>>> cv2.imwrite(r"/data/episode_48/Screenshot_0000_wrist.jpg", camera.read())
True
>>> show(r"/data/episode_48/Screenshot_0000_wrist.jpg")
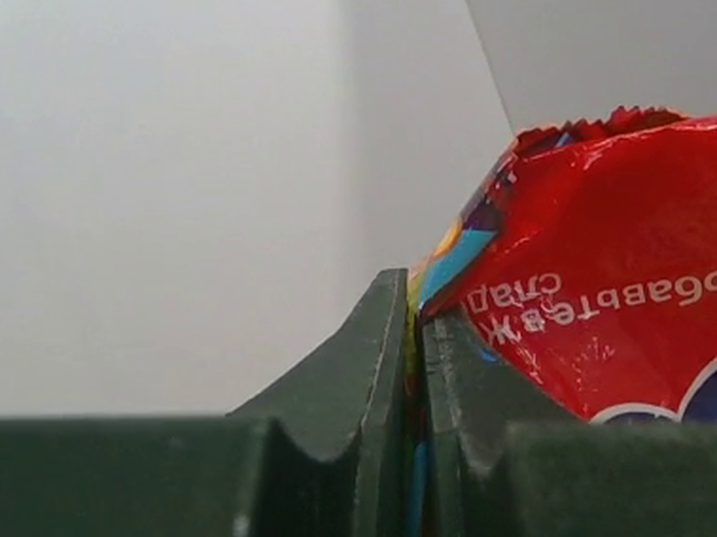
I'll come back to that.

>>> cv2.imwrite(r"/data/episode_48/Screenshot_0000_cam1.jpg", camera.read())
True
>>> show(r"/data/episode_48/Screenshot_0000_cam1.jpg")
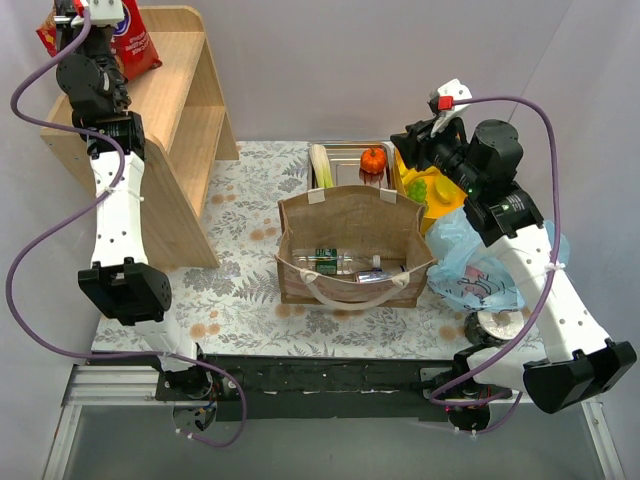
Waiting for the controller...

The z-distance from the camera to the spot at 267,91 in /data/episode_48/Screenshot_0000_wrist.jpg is 359 millimeters.
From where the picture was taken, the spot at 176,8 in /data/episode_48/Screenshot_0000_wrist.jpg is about 331 millimeters away.
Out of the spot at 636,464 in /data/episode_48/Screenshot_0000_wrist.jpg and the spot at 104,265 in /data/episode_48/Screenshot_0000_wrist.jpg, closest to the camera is the spot at 636,464 in /data/episode_48/Screenshot_0000_wrist.jpg.
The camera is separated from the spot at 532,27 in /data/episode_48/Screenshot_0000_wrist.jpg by 431 millimeters.
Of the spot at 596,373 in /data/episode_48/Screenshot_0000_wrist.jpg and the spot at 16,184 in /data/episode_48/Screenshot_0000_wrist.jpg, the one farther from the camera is the spot at 16,184 in /data/episode_48/Screenshot_0000_wrist.jpg.
